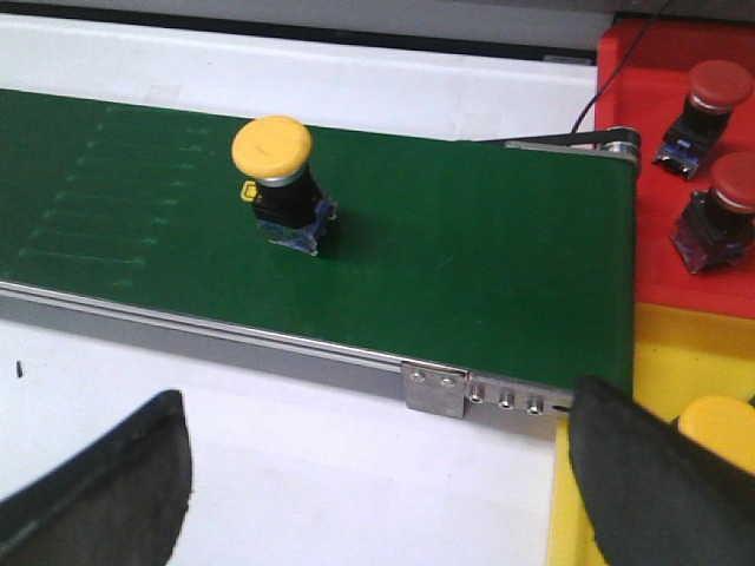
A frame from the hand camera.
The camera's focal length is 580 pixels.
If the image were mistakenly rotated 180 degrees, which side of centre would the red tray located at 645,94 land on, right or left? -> Left.
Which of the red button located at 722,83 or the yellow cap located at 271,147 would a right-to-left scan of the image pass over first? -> The red button.
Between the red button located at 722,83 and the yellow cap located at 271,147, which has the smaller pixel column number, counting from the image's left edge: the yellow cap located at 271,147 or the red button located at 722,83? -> The yellow cap.
